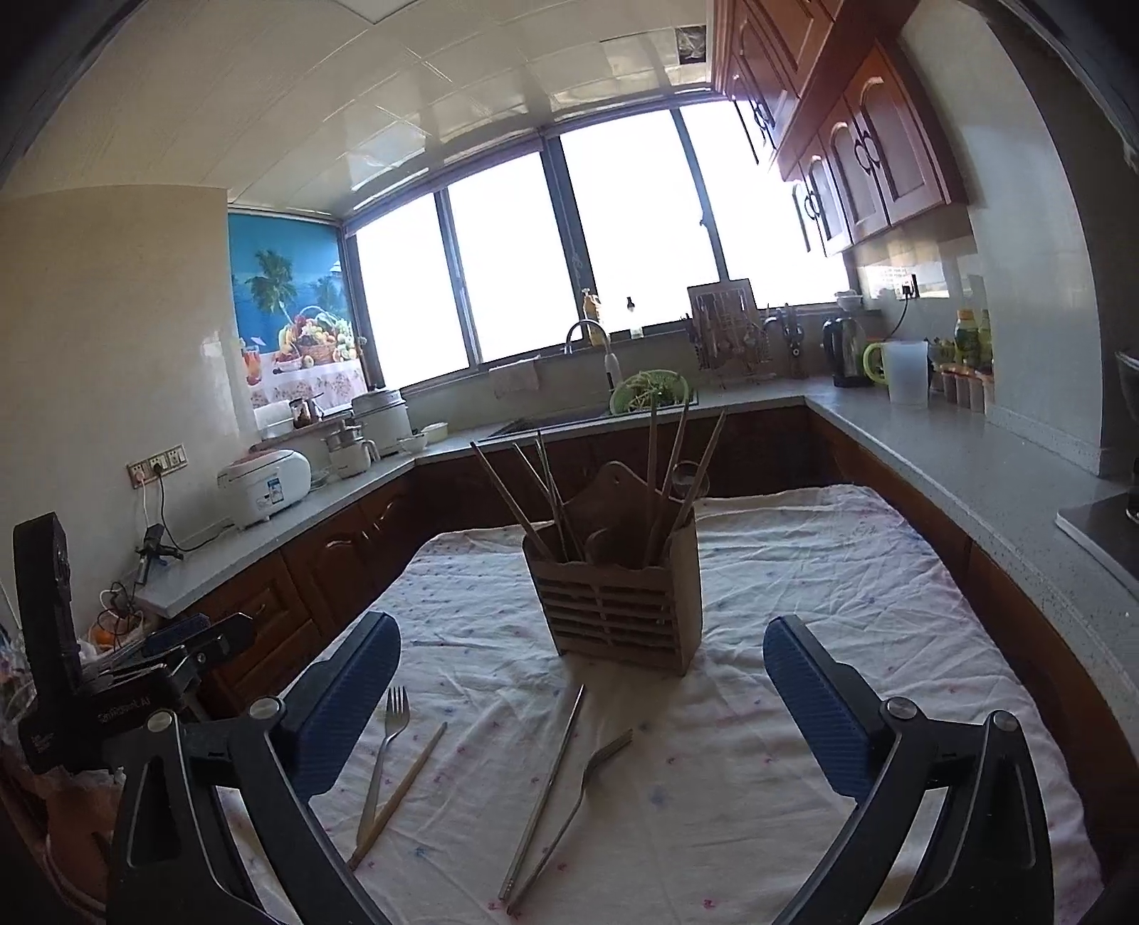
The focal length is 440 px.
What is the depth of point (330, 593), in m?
1.152
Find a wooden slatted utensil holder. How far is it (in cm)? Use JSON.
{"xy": [606, 608], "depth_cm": 38.3}
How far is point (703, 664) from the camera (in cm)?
37.3
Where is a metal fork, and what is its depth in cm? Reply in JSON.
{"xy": [397, 714], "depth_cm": 37.5}
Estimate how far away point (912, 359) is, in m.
0.782
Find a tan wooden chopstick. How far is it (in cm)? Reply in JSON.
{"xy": [409, 778], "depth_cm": 29.3}
